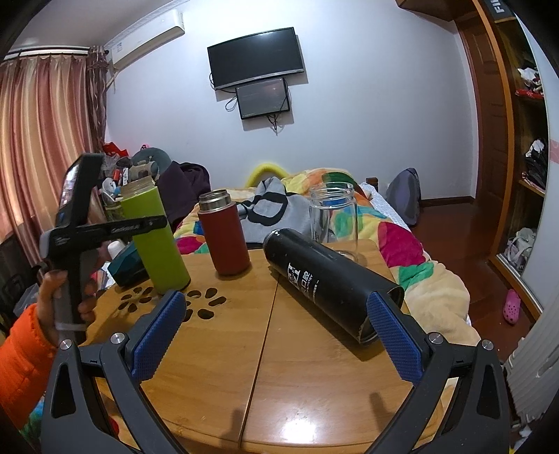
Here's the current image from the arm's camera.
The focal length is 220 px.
> How far away from the viewer does the red flask located at (x=225, y=234) sit in mm? Number only.
311
> Please report the distance between the lens and point (x=373, y=193). Report lengths in mm. Number only.
1068
> Looking at this photo, what's the depth of the black flask located at (x=332, y=282) in mm? Number only.
193
> Which is nearer to the camera, would you say: point (x=167, y=92) or the teal box located at (x=126, y=261)?
teal box located at (x=126, y=261)
> Which is the far one, point (x=398, y=73) or point (x=139, y=86)?
point (x=139, y=86)
> Give me the range from the camera to point (x=293, y=264). Report lengths in mm. Number only.
246
> Which sits closer to the camera, point (x=290, y=307) or point (x=210, y=402), in this frame?
point (x=210, y=402)
